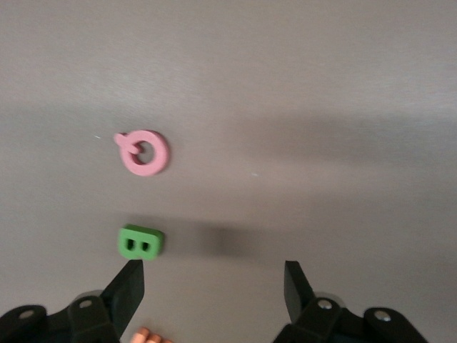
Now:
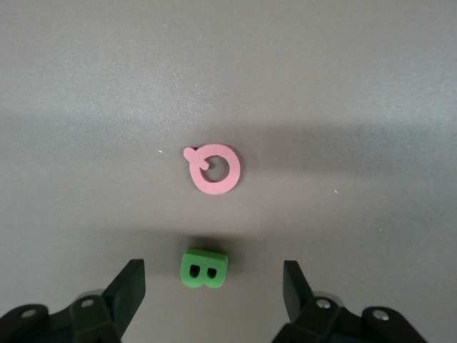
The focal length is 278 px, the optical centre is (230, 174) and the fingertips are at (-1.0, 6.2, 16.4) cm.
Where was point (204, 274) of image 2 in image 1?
[139, 247]
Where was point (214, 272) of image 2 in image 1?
[148, 246]
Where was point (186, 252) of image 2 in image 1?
[121, 227]
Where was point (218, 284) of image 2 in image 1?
[152, 257]
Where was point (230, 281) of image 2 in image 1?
[164, 254]
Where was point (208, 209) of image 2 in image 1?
[141, 189]
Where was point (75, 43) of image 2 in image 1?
[17, 38]
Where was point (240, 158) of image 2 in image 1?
[166, 143]
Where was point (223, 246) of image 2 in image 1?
[155, 222]
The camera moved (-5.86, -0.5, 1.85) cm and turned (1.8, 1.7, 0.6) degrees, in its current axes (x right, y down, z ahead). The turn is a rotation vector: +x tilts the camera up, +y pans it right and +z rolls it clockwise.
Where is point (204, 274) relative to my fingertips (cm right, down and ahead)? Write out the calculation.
Match in image 1: (139, 247)
Lens distortion: small
Corrected for the turn = (139, 247) rotated by (-1.8, -1.7, -0.6) degrees = (130, 258)
Shift in x = 130 - 204 = -74 px
Pixels from centre = 130 - 230 = -100 px
Depth = (focal length * move right - pixels from centre * move ahead) / shift = (278 * (-5.86) - (-100) * 1.85) / (-74) = (-1629.08 - (-185)) / (-74) = -1444.08 / (-74) = 19.5 cm
Right of the camera = (x - centre x) * depth / focal length = (204 - 230) * 19.5 / 278 = -1.8 cm
Down from the camera = (y - centre y) * depth / focal length = (274 - 174) * 19.5 / 278 = 7.0 cm
Offset = (right, down, depth) - fingertips = (-1.8, 7.0, 19.5) - (-1.0, 6.2, 16.4) = (-0.8, 0.8, 3.1) cm
Is that point where the fingertips would close? no
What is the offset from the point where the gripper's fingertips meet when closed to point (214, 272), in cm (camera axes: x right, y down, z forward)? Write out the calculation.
Match in image 1: (148, 246)
Lens distortion: small
Corrected for the turn = (148, 246) rotated by (-1.8, -1.7, -0.6) degrees = (139, 257)
Shift in x = 139 - 214 = -75 px
Pixels from centre = 139 - 230 = -91 px
Depth = (focal length * move right - pixels from centre * move ahead) / shift = (278 * (-5.86) - (-91) * 1.85) / (-75) = (-1629.08 - (-168.35)) / (-75) = -1460.73 / (-75) = 19.5 cm
Right of the camera = (x - centre x) * depth / focal length = (214 - 230) * 19.5 / 278 = -1.1 cm
Down from the camera = (y - centre y) * depth / focal length = (272 - 174) * 19.5 / 278 = 6.9 cm
Offset = (right, down, depth) - fingertips = (-1.1, 6.9, 19.5) - (-1.0, 6.2, 16.4) = (-0.1, 0.7, 3.1) cm
Is that point where the fingertips would close? no
